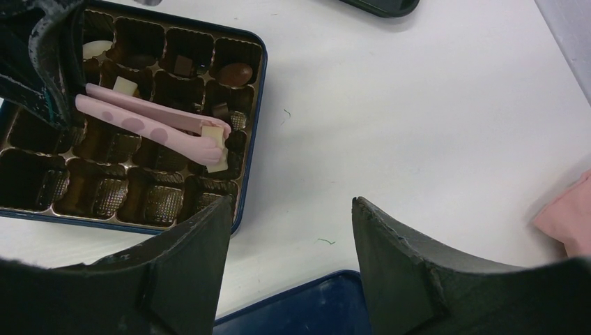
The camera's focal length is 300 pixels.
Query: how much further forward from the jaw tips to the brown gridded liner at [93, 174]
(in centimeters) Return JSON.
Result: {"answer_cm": 7.2}
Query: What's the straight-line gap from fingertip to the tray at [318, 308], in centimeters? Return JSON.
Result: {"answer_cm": 16.2}
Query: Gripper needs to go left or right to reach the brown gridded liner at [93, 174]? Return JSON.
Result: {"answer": "left"}
